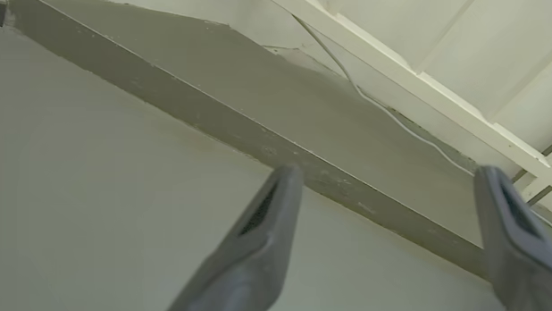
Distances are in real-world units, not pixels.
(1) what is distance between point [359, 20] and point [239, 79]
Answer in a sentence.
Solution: The vector from point [359, 20] to point [239, 79] has a length of 25.4 centimetres.
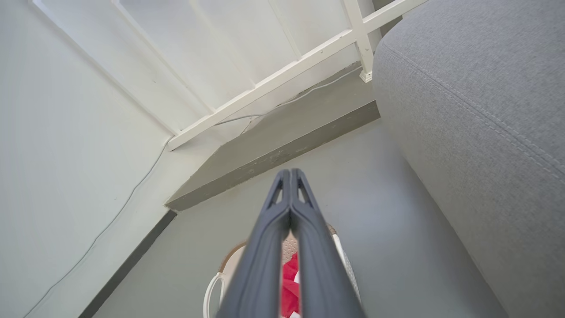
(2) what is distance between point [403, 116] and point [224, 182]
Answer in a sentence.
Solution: The vector from point [403, 116] to point [224, 182] has a length of 70.8 centimetres.
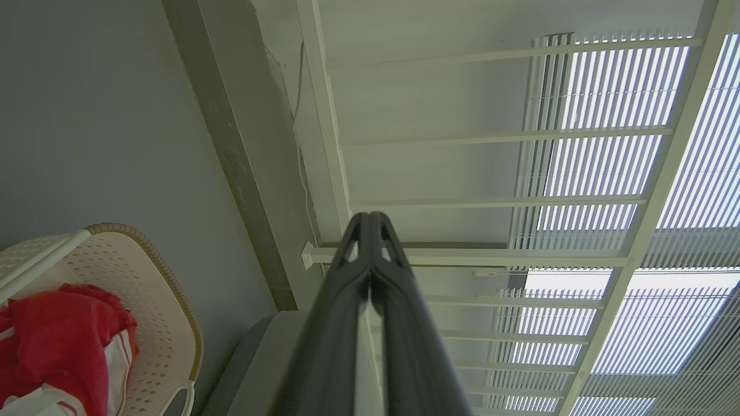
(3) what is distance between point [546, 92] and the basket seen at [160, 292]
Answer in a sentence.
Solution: The vector from point [546, 92] to the basket seen at [160, 292] has a length of 94.6 centimetres.
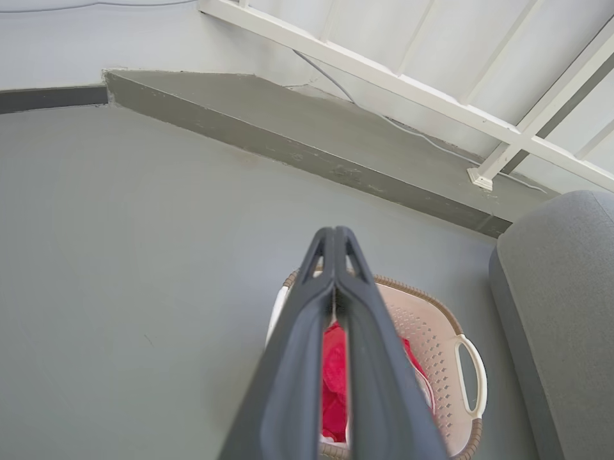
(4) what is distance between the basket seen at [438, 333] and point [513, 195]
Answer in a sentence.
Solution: The vector from the basket seen at [438, 333] to point [513, 195] has a length of 69.3 centimetres.
